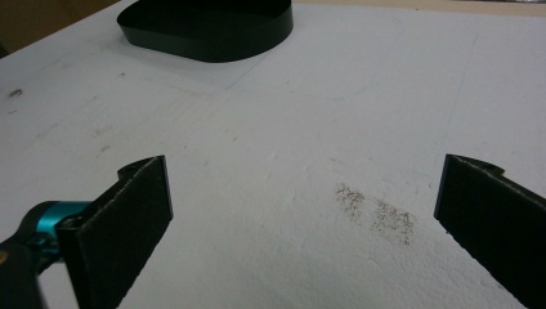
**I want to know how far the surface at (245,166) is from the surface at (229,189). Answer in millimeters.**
23 mm

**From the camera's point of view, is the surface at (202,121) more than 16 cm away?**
Yes

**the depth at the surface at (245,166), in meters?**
0.214 m

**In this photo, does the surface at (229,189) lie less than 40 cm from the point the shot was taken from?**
Yes

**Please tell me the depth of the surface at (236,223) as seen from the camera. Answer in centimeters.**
18.2 cm

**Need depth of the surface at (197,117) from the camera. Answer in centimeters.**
26.7 cm

